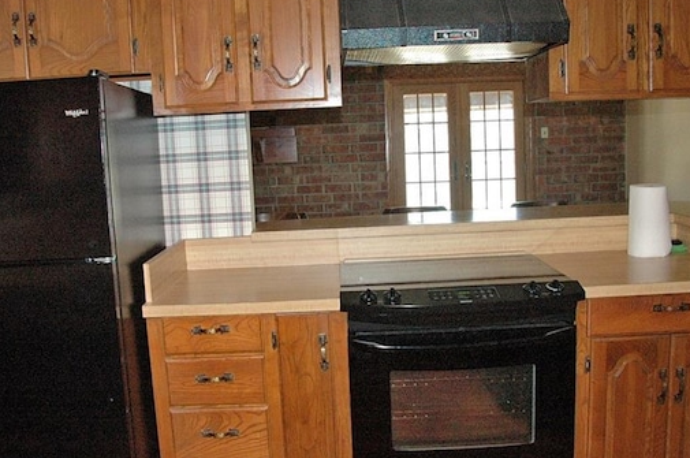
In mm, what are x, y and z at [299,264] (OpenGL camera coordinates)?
(-179, -140, -2465)

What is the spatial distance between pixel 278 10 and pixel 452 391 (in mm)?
1393

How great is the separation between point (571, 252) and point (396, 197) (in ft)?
11.3

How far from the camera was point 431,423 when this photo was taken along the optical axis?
205 centimetres

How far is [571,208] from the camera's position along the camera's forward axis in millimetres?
2852

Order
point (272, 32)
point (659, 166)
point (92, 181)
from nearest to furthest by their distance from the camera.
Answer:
point (92, 181) → point (272, 32) → point (659, 166)

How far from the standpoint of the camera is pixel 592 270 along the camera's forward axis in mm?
2207

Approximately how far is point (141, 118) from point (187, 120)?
0.85 ft

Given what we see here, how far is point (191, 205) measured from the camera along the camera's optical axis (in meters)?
2.46

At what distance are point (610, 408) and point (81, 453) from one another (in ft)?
5.46

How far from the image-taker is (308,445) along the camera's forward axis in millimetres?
2024

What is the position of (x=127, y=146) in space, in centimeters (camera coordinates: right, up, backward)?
(-71, 27, -201)

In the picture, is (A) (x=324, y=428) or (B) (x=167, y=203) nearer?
(A) (x=324, y=428)

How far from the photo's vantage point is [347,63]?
7.81ft

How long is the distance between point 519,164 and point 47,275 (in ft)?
16.3

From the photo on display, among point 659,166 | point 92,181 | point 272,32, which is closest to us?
point 92,181

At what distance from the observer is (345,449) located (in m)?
2.03

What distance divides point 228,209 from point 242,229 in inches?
3.7

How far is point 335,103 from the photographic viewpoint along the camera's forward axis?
2.16 m

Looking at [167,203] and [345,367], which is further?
[167,203]

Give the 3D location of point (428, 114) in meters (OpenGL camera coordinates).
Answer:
(0.78, 1.08, -5.92)

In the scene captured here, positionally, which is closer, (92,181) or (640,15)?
(92,181)

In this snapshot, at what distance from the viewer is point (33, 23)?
2103mm
